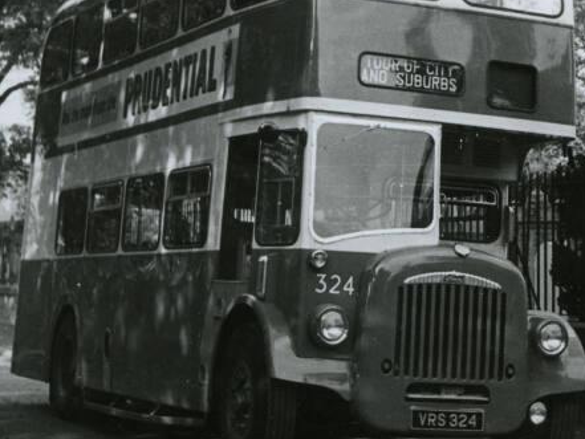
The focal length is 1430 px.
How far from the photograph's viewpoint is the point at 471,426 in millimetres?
10234

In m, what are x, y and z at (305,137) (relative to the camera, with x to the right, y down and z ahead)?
(0.10, -0.60, 10.51)

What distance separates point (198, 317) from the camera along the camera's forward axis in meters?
12.2

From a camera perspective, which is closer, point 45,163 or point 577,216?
point 577,216

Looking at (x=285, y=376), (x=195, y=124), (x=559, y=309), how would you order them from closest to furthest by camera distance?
(x=285, y=376) < (x=195, y=124) < (x=559, y=309)

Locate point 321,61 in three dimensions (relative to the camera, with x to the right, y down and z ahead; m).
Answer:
(0.22, -1.17, 10.58)

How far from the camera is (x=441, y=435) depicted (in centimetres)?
1025

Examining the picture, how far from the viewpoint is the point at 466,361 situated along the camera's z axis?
10300 mm

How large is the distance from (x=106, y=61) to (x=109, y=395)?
355cm

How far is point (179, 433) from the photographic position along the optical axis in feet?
47.9

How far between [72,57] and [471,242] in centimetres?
685

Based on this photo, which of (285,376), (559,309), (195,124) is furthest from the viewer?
(559,309)

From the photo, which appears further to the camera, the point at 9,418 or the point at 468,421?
the point at 9,418

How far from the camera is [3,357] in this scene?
1036 inches

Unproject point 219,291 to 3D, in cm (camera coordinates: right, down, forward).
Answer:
(-60, 59, 1177)

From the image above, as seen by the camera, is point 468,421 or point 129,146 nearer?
point 468,421

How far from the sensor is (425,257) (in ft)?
33.8

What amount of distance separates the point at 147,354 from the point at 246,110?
10.1 feet

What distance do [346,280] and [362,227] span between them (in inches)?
16.4

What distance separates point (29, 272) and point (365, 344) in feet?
27.6

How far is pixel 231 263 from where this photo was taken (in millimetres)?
11818

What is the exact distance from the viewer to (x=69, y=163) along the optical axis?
16.4 meters

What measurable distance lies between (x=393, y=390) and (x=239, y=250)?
7.09 feet
